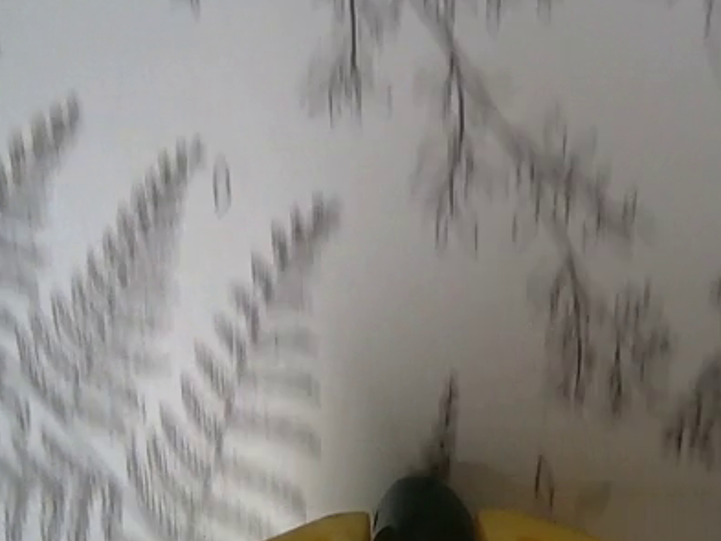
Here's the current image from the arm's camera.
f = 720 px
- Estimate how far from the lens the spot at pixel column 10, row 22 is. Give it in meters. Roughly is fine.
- Approximately 0.10 meters.
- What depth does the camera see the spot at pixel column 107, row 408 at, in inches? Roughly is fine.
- 4 inches, roughly.
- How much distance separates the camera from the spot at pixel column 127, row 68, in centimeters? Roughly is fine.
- Roughly 10 centimeters.
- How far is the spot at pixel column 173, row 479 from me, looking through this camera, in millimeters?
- I'd say 106 millimeters.
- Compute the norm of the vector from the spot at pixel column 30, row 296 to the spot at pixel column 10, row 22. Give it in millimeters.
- About 38 millimeters.
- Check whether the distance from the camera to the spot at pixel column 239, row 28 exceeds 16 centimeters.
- No
